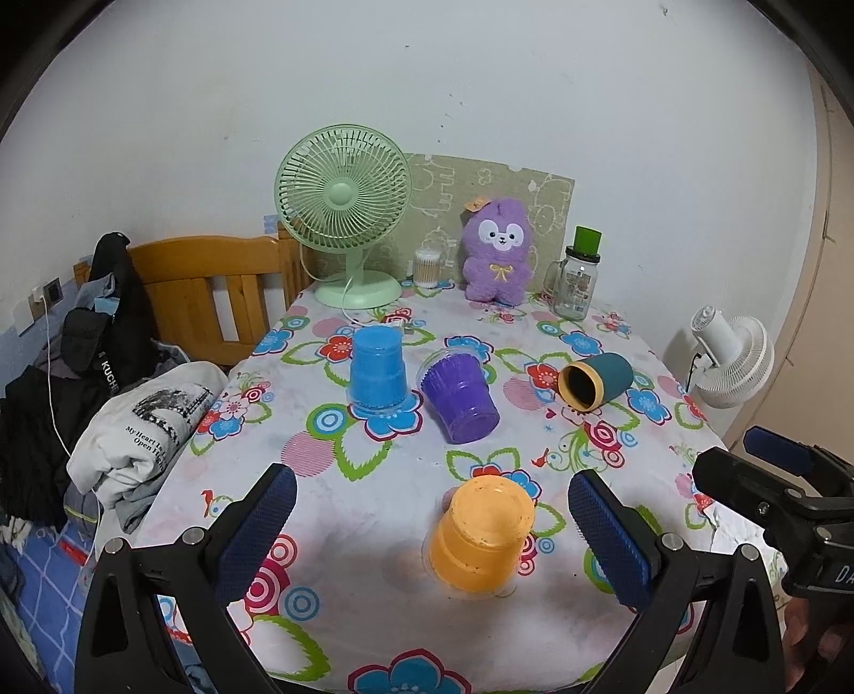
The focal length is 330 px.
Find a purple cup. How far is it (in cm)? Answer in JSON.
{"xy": [452, 381], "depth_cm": 32.1}
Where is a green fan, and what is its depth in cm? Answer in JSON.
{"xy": [342, 184], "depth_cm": 41.0}
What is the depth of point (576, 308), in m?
0.596
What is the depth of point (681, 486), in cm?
28.0
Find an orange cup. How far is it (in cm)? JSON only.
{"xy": [475, 543], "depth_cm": 16.8}
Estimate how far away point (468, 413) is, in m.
0.302
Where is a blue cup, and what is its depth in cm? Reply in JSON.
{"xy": [378, 369], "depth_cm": 33.6}
